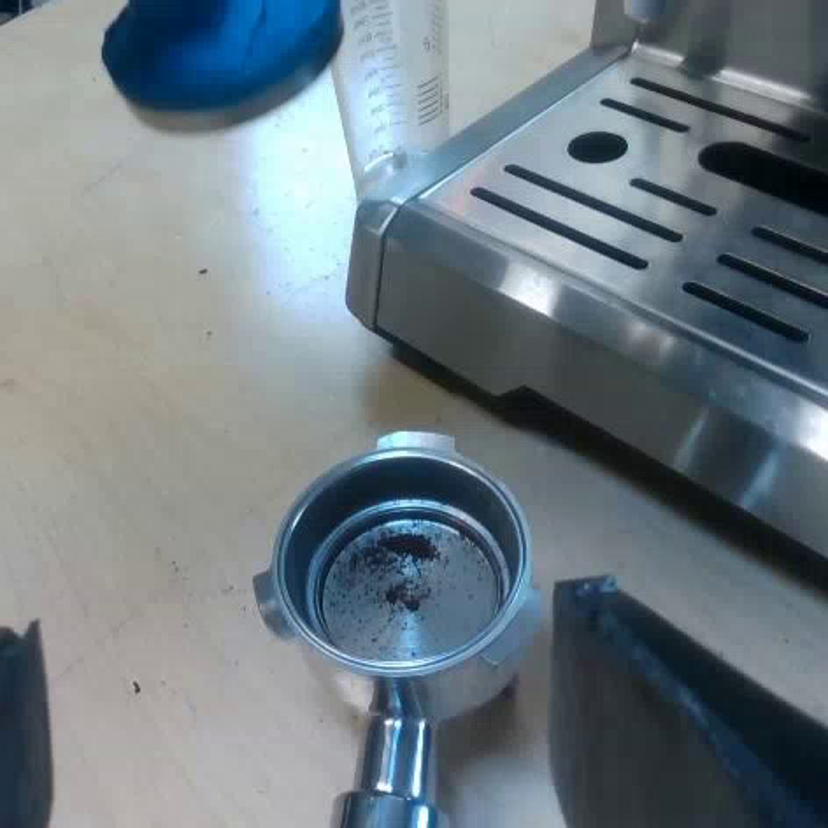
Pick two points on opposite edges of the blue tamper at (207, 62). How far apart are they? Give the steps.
Actual span ~ 4.6 cm
Edges: (104, 62), (328, 62)
Apparent span = 328 - 104 = 224 px
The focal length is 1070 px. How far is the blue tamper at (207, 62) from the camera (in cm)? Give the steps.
Distance from the camera = focal length * actual span / apparent span = 1070 * 4.6 / 224 = 22.0 cm
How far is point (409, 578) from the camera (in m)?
0.262
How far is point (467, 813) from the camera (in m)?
0.265
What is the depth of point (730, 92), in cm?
35.8
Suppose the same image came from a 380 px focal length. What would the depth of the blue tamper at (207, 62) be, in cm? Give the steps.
Distance from the camera = focal length * actual span / apparent span = 380 * 4.6 / 224 = 7.8 cm
